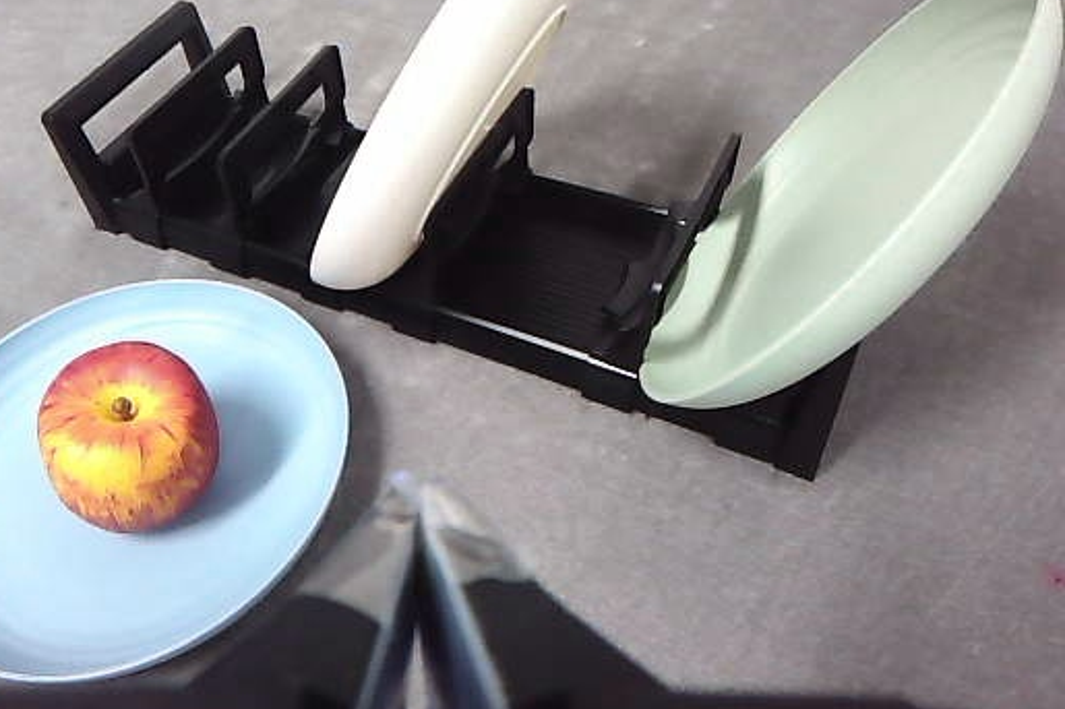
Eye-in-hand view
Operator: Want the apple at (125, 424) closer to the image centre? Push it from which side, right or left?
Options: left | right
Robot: left
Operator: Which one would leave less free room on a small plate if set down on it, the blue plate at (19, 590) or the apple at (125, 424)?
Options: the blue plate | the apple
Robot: the blue plate
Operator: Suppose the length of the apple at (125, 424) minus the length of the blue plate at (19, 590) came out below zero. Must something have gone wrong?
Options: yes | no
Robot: no
